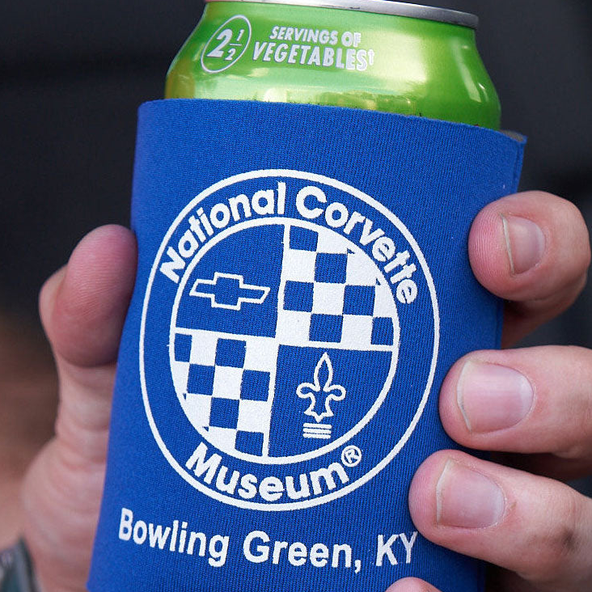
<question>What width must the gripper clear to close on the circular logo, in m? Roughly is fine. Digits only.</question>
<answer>0.06</answer>
